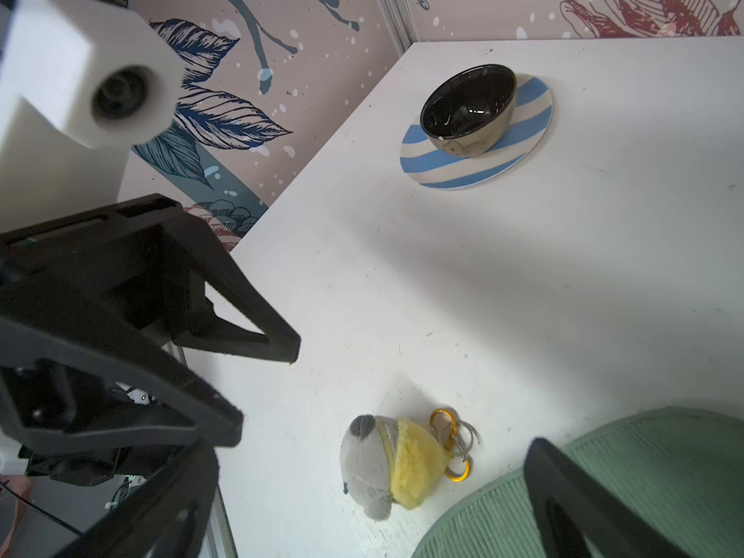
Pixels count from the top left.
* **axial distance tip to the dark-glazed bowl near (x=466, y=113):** 386 millimeters.
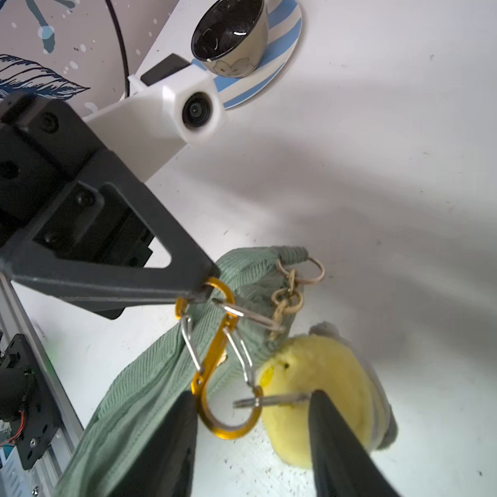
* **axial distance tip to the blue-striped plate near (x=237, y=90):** 388 millimeters.
